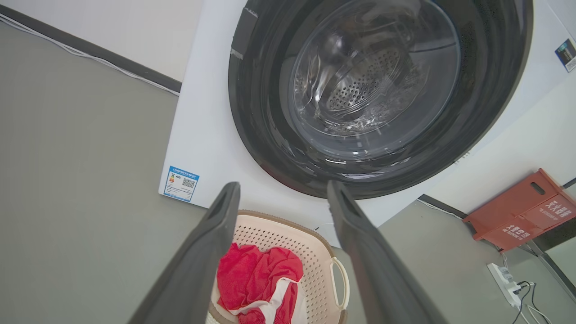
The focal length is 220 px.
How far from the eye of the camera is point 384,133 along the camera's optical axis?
19.49 inches

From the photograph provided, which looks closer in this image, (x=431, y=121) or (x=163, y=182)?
(x=431, y=121)

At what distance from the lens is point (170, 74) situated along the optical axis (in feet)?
3.248

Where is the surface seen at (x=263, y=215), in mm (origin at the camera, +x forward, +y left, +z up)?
(541, 56, -147)

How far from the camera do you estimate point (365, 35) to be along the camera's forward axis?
37.3cm

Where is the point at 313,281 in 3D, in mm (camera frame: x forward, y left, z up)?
(556, -69, -321)

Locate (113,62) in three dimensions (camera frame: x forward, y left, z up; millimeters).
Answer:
(955, 771, 415)

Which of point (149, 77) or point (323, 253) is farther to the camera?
point (149, 77)

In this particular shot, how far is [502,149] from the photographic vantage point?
1111 millimetres

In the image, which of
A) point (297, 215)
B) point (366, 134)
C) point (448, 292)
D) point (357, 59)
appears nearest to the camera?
point (357, 59)

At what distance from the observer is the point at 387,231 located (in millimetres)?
946

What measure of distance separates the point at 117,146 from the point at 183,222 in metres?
0.317

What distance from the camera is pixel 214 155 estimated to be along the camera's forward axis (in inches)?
19.78

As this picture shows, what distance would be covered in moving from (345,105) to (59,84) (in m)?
0.926

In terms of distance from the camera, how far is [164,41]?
91.4 cm

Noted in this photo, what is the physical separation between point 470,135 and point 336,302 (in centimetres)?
44.9

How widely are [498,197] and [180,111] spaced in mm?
1875

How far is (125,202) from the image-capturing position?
0.551 meters

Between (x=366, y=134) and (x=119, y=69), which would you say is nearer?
(x=366, y=134)

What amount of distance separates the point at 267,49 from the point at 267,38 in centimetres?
1.6

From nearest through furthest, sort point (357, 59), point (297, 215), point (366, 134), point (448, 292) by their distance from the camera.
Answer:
point (357, 59) < point (366, 134) < point (297, 215) < point (448, 292)

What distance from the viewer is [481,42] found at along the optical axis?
1.089 feet

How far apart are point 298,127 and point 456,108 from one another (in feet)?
1.016
